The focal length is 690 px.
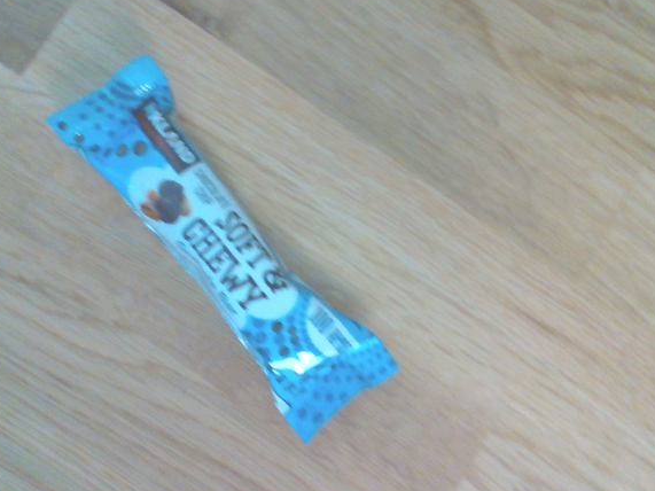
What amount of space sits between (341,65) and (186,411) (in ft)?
0.438

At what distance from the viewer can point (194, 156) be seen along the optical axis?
0.743 feet

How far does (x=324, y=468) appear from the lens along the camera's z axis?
24.0 cm

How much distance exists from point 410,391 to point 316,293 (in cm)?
4.9

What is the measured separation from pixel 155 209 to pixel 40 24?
83 mm

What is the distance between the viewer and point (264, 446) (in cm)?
23.8

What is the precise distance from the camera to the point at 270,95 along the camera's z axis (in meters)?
0.250

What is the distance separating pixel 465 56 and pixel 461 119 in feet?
0.078

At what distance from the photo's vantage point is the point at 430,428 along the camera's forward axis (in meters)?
0.244

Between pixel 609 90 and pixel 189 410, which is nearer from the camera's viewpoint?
pixel 189 410

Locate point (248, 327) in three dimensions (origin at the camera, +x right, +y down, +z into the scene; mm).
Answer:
(-25, 26, 222)

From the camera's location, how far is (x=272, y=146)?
0.814 ft

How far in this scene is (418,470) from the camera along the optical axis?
242 mm

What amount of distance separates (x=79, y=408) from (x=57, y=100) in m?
0.107

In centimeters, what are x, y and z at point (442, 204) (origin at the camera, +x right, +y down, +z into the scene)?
(4.1, -1.5, 25.0)

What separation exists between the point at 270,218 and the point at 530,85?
107 mm

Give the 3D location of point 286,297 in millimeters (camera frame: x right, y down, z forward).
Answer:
(-13, 17, 223)

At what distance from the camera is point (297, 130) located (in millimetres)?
249

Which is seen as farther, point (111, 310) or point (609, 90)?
point (609, 90)

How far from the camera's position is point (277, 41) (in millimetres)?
251

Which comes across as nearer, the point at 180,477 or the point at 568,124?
the point at 180,477
